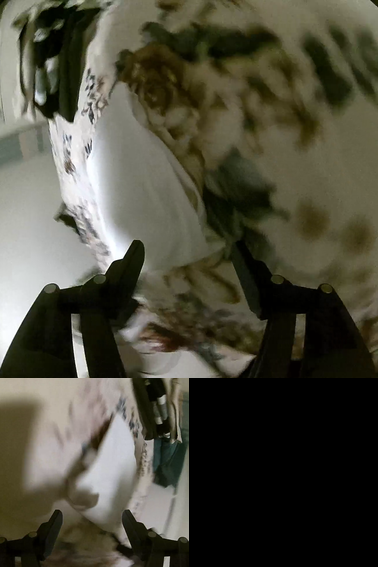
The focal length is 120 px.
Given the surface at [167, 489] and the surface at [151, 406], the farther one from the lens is the surface at [167, 489].
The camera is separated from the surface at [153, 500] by 0.983 m.
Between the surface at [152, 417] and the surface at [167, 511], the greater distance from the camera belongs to the surface at [167, 511].
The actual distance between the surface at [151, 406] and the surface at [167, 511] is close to 0.942 m.
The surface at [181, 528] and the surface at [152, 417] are 1.002 m apart.
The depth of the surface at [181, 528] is 0.751 m.
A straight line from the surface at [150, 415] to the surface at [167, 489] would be 0.899 m long.
